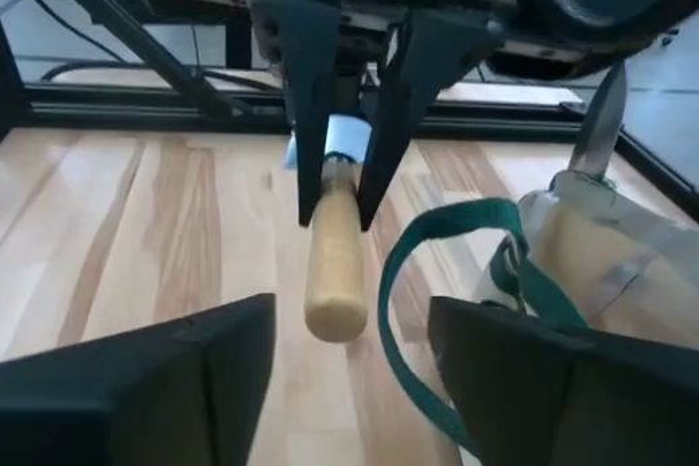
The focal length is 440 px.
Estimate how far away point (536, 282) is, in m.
0.169
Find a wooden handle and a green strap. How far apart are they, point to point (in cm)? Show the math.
Wooden handle: at (334, 309), depth ≈ 11.3 cm
Green strap: at (457, 218), depth ≈ 19.5 cm
Difference across the image ≈ 6.5 cm
Depth difference = 19.5 - 11.3 = 8.2 cm
Total distance = √(difference across the image² + depth difference²) = √(6.5² + 8.2²) = 10.5 cm
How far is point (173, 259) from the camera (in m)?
0.355
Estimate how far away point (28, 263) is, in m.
0.337
